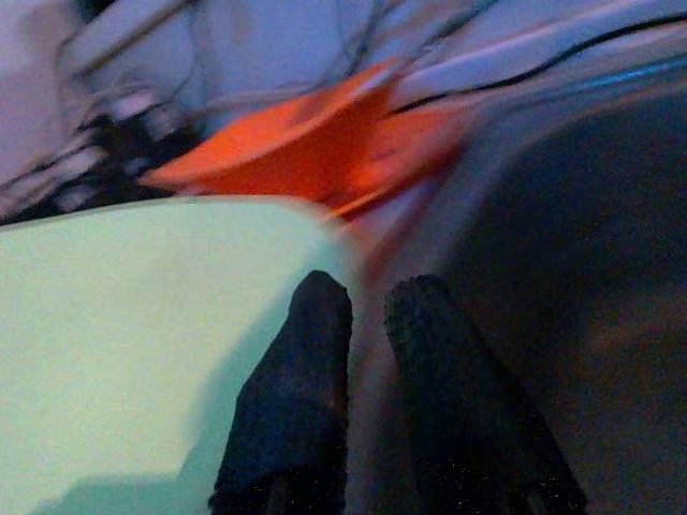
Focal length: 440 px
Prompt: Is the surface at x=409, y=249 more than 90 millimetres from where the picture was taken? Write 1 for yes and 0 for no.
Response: 1

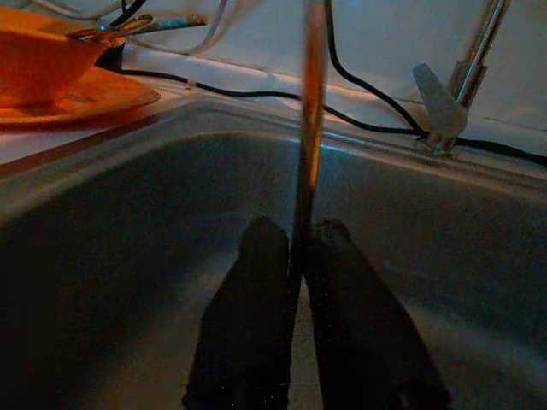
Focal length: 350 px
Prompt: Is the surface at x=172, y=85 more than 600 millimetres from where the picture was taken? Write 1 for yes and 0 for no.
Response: 0

